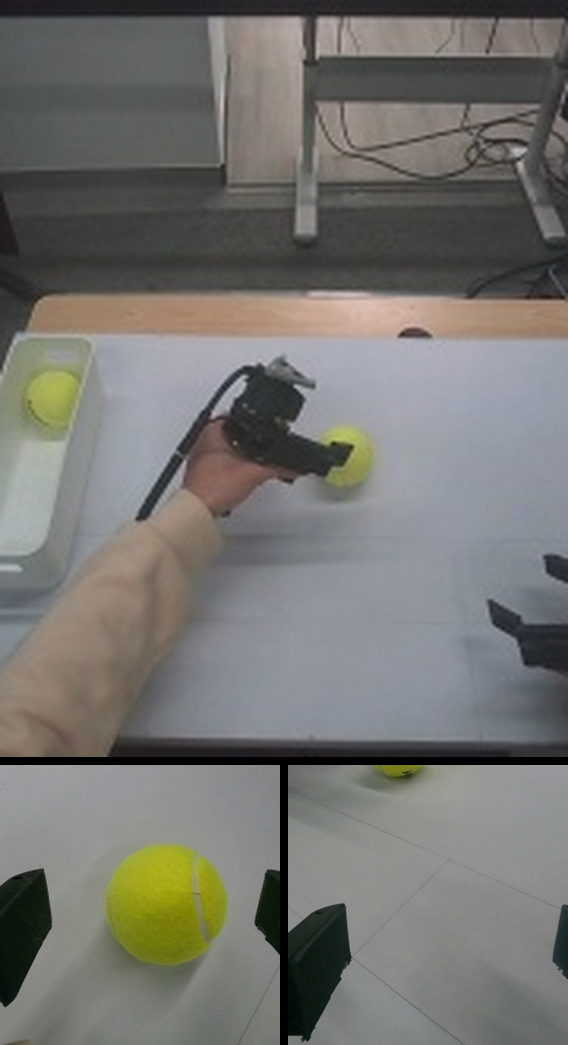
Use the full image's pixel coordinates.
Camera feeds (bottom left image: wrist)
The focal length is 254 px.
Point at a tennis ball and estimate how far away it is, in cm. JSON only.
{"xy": [167, 904], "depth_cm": 11.2}
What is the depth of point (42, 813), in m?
0.199
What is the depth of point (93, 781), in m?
0.223
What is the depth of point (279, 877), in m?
0.089
